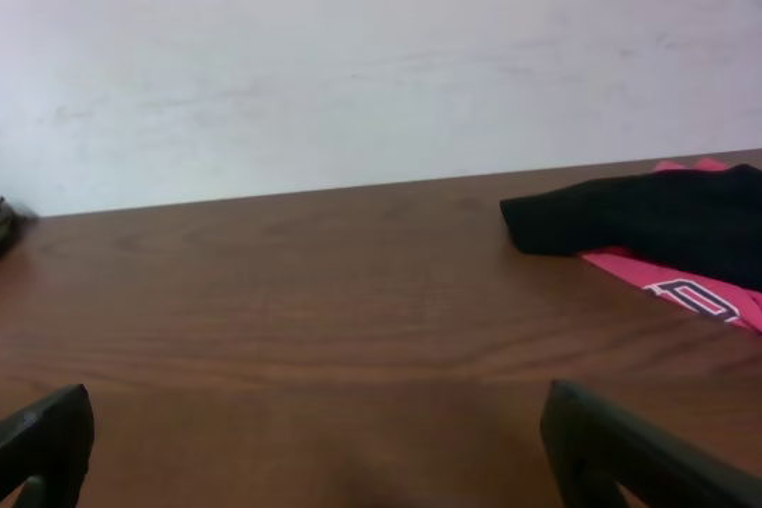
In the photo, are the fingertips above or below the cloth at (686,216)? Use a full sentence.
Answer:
In the photo, the fingertips are below the cloth at (686,216).
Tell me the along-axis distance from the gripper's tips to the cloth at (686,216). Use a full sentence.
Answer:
To be level with the cloth at (686,216), the gripper must still advance 26.9cm.
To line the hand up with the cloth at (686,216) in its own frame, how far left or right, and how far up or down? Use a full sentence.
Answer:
Aligning the claw with the cloth at (686,216) in the gripper's own frame takes 29.4cm right and 5.2cm down.
